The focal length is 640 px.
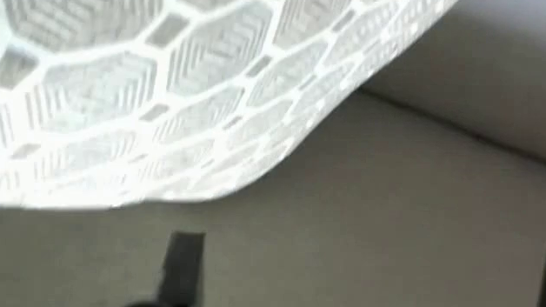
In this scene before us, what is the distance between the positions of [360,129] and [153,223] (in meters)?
0.23

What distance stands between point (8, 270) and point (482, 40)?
0.46 metres

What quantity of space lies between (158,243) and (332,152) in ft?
0.62

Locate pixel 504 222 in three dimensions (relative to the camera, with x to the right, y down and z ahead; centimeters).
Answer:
(22.2, 6.7, 62.4)

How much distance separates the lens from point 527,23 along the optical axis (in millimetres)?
591

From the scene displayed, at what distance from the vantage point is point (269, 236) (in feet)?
1.72

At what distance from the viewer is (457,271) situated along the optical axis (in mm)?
567

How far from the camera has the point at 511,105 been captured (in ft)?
2.16

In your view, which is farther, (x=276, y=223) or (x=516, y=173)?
(x=516, y=173)

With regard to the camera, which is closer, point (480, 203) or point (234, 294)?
point (234, 294)

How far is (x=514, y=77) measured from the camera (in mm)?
636

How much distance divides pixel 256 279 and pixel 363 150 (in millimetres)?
174

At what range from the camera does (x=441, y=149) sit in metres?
0.65

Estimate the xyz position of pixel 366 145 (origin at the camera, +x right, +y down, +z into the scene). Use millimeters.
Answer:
(88, -7, 612)

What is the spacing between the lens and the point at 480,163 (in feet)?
2.17

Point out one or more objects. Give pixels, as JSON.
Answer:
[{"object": "patterned pillow", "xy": [70, 20]}]

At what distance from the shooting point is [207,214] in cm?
51.4

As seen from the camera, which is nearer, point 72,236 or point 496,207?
point 72,236
